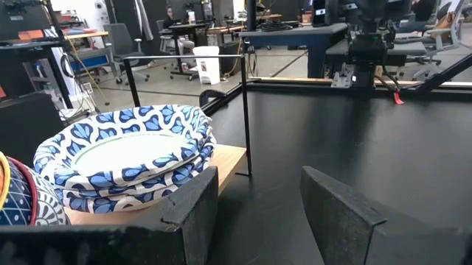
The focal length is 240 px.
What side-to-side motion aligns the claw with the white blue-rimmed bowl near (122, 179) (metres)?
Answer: 0.111 to the left
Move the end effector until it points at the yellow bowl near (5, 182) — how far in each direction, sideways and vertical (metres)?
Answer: 0.142 to the left, then 0.016 down
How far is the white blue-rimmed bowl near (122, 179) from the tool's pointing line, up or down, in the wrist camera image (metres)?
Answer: 0.052 down
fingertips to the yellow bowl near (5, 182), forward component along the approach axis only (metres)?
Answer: 0.020
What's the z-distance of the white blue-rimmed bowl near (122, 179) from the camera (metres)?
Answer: 0.206
